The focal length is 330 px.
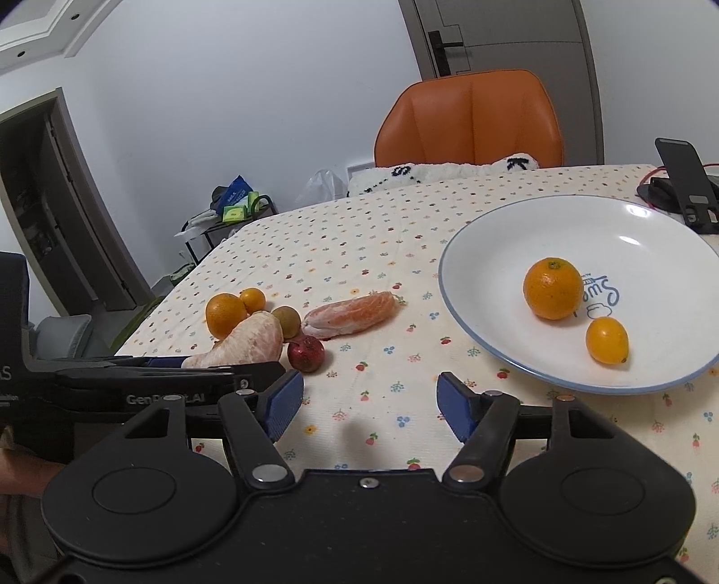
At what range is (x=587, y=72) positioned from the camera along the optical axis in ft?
3.581

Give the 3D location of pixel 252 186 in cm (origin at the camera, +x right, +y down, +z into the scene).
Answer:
(-70.7, -66.3, 186.8)

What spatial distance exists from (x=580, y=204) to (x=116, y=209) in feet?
9.368

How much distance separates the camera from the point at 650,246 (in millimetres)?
189

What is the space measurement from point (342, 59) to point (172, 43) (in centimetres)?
112.1

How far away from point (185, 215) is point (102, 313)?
5.675 ft

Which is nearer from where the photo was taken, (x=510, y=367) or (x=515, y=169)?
(x=510, y=367)

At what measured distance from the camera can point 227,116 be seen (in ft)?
5.278

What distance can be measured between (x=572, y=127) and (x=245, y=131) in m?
1.764

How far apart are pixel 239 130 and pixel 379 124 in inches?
31.89

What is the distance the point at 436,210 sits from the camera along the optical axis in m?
0.386

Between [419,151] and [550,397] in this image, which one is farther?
[419,151]

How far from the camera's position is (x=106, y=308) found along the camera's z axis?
262.8 centimetres

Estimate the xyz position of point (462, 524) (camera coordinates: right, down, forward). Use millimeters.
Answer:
(15, 37, 44)

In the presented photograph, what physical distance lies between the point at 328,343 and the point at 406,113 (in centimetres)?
72.6

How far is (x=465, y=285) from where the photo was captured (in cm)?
21.0

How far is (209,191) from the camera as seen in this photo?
6.343 feet

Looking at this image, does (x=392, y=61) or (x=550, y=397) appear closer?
(x=550, y=397)

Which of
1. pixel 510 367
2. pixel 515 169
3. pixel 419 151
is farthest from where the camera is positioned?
pixel 419 151

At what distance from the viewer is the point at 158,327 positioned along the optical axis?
1.137 feet

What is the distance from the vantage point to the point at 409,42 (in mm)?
1243

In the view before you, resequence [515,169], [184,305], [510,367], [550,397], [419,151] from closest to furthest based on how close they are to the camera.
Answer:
[550,397], [510,367], [184,305], [515,169], [419,151]

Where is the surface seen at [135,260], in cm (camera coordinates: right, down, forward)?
(-188.5, -28.6, 221.8)
